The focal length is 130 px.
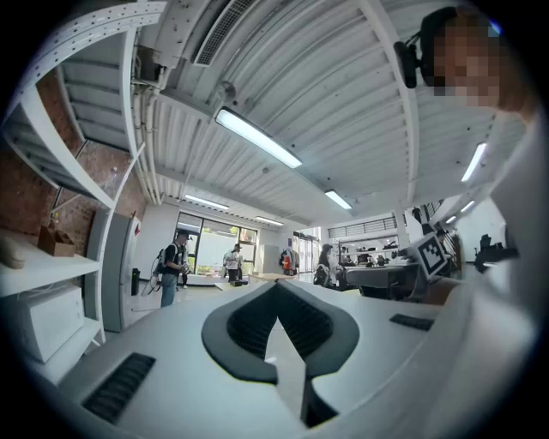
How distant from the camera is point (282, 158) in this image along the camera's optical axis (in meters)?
1.586

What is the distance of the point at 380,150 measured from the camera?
5.346 ft

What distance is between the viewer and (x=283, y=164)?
6.123ft

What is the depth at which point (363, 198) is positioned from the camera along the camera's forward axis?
3134 mm

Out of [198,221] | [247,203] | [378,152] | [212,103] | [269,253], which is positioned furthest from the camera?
[269,253]

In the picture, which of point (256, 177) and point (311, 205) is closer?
point (256, 177)

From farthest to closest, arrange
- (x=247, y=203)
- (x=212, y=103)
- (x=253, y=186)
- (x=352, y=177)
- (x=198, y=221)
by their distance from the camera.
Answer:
1. (x=198, y=221)
2. (x=247, y=203)
3. (x=253, y=186)
4. (x=352, y=177)
5. (x=212, y=103)

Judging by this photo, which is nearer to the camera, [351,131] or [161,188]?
[351,131]

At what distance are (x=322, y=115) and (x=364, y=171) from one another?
1.472 metres

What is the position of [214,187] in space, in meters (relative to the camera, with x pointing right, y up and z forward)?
(-1.509, 0.740, 2.991)

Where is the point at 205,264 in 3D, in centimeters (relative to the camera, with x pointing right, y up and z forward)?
(-258.5, -174.8, 426.0)

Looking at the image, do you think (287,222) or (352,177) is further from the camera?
(287,222)

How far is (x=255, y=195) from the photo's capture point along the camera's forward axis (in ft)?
11.347

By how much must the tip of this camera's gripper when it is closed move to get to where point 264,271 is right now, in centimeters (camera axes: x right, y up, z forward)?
(-47.6, -222.2, 504.8)

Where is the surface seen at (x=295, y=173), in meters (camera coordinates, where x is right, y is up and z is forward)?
(0.328, 0.727, 2.082)

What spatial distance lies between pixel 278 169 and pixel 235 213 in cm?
325.5

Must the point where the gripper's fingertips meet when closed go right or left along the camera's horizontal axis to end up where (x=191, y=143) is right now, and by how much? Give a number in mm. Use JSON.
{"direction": "left", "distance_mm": 1398}

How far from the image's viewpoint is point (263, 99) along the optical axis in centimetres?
116.1

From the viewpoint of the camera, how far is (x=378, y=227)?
13.517 feet

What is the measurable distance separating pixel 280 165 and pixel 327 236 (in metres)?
3.894

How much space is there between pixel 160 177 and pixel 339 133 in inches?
155.40

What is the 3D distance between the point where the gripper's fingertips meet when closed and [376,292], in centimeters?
20.2

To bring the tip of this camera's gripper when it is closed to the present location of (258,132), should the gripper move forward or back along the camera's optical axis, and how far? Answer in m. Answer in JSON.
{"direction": "forward", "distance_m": 1.109}

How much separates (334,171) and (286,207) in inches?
79.13

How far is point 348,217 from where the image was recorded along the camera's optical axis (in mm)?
4230

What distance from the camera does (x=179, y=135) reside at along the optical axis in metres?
1.543

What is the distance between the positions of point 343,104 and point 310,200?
254.6cm
